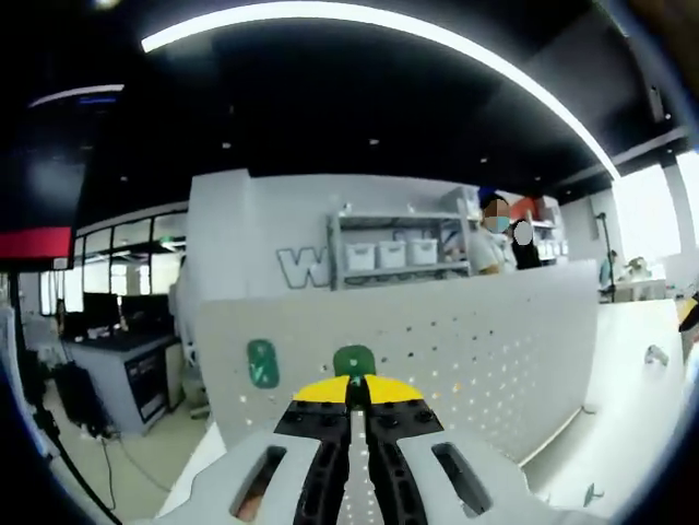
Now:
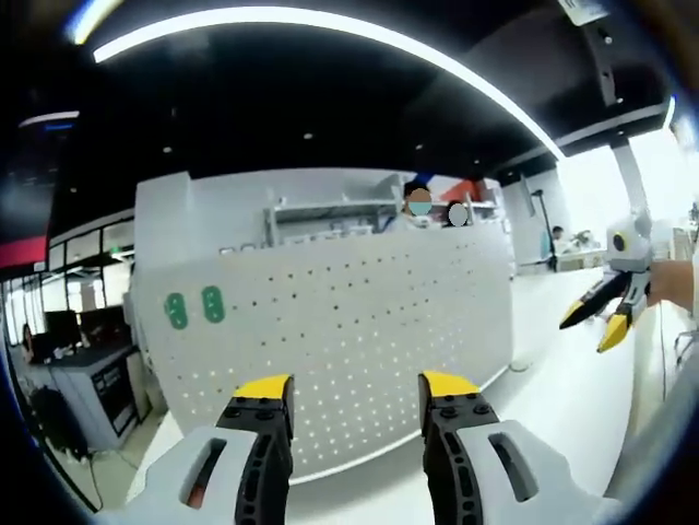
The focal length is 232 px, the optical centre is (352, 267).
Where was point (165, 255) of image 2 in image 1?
[219, 251]
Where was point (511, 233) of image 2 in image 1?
[568, 255]
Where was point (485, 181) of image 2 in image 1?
[544, 198]
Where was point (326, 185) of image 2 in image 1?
[389, 194]
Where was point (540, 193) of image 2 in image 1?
[603, 216]
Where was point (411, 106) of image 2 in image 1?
[476, 117]
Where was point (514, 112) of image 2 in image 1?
[576, 127]
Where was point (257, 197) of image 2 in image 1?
[319, 201]
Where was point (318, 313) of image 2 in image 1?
[454, 370]
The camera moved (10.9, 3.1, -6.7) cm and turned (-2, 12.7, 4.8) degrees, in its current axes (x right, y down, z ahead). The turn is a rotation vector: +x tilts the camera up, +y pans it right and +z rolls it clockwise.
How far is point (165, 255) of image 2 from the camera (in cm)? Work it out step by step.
Match in image 1: (219, 251)
Lens distortion: too large to triangulate
Depth by eye ≈ 190.0 cm
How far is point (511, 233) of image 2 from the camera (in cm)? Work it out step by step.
Match in image 1: (568, 255)
Lens distortion: too large to triangulate
Depth by eye ≈ 427.3 cm
